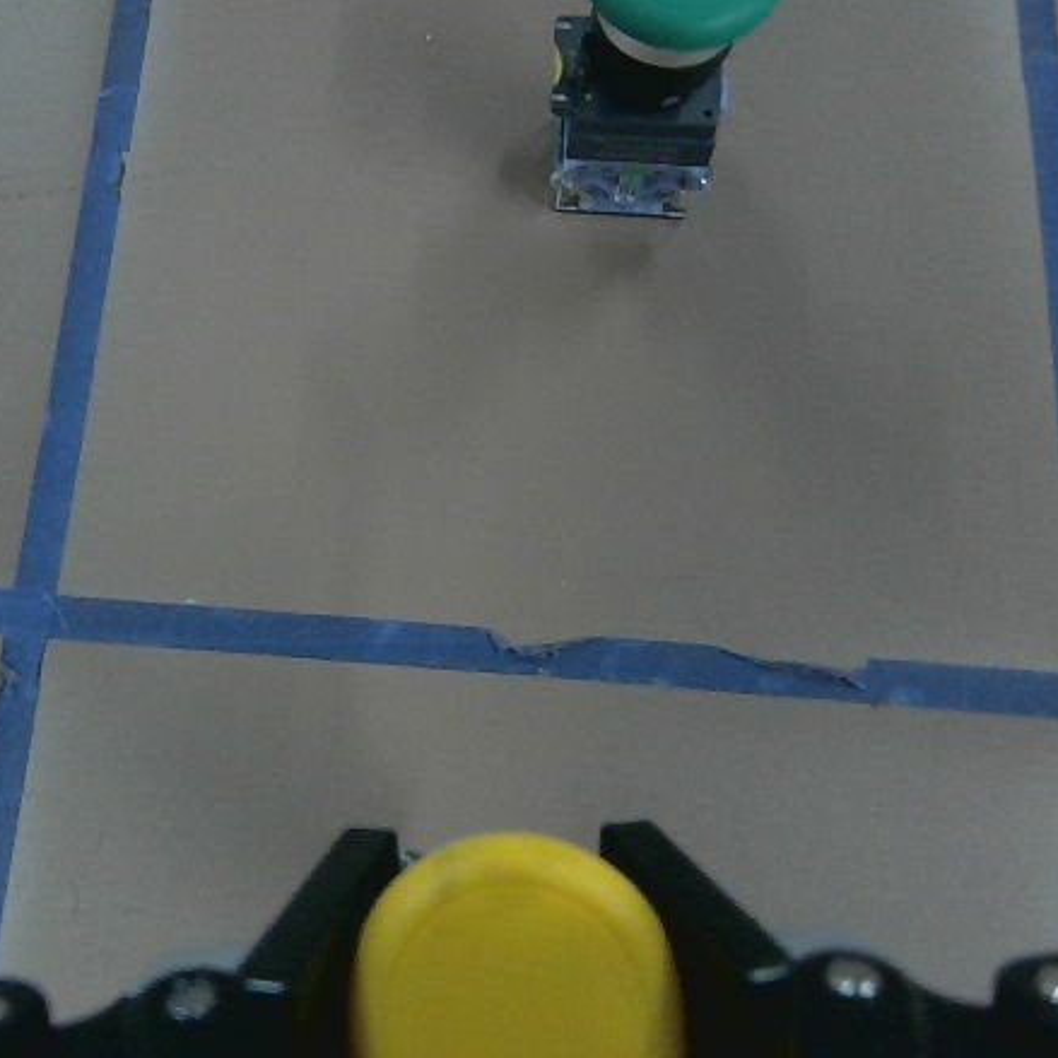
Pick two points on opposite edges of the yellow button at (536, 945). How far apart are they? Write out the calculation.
Real span ≈ 3.5 cm
Edges: (360, 945), (666, 945)
Span in the image = 666 - 360 = 306 px
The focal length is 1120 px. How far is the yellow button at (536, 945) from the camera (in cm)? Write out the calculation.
Distance from the camera = focal length · real span / span in the image = 1120 · 3.5 / 306 = 12.8 cm
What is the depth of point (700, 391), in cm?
26.3
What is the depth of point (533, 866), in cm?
13.1
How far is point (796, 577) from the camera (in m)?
0.25
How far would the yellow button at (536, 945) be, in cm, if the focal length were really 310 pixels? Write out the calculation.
Distance from the camera = focal length · real span / span in the image = 310 · 3.5 / 306 = 3.5 cm
